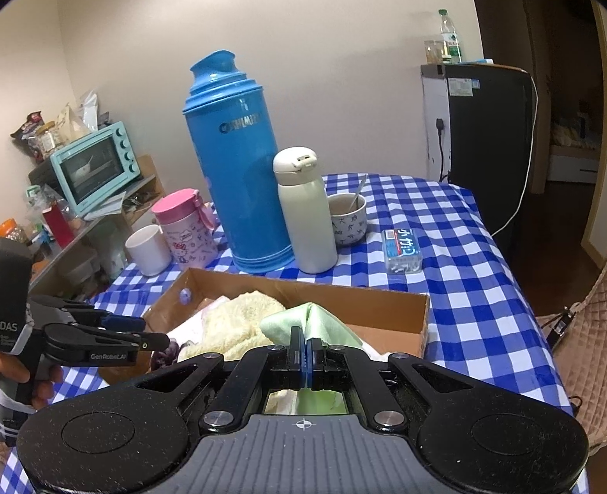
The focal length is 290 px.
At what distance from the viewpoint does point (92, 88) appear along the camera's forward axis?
1014mm

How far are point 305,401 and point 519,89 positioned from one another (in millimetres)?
942

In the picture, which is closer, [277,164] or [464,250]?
[277,164]

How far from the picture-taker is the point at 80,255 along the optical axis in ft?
3.314

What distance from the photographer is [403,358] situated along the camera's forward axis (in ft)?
0.278

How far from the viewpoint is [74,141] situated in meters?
0.848

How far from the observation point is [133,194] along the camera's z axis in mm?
1172

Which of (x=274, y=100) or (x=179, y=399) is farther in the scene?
(x=274, y=100)

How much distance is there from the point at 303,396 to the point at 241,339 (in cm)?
21.7

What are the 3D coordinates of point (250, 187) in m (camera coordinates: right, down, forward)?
(-0.077, -0.088, 0.420)

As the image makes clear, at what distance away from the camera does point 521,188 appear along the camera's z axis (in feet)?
2.322

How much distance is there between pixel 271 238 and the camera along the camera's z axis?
0.466 metres

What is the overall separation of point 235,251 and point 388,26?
3.117 ft

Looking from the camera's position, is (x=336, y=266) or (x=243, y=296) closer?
(x=243, y=296)

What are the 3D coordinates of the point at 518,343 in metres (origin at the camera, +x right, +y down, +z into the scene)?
(0.256, 0.110, 0.262)

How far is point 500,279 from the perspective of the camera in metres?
0.348

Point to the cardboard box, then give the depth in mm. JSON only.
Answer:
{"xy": [402, 307], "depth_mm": 301}

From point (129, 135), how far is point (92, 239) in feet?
1.726

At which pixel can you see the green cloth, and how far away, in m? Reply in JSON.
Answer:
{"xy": [304, 320], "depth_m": 0.134}
